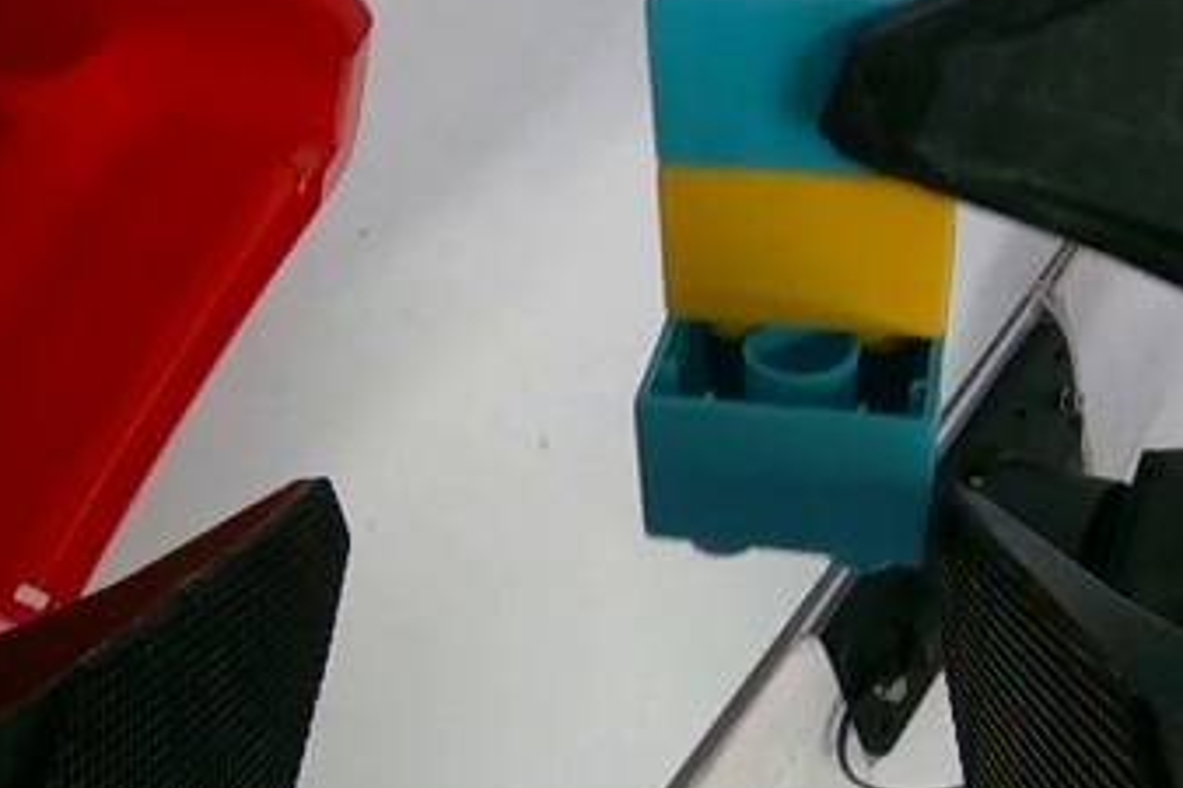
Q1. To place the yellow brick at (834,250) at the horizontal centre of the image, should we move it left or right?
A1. left

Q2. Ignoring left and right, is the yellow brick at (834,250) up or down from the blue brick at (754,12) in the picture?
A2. down

